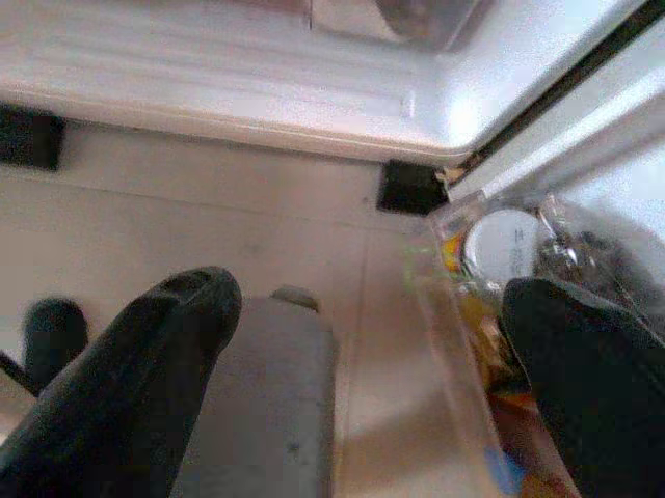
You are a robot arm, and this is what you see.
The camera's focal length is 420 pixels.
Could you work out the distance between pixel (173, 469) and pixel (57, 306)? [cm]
54.3 cm

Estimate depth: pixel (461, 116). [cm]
47.7 cm

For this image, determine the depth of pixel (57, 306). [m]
0.514 m

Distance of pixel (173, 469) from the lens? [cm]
7.0 cm

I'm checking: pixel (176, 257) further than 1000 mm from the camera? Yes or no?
no

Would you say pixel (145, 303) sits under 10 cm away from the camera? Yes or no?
yes

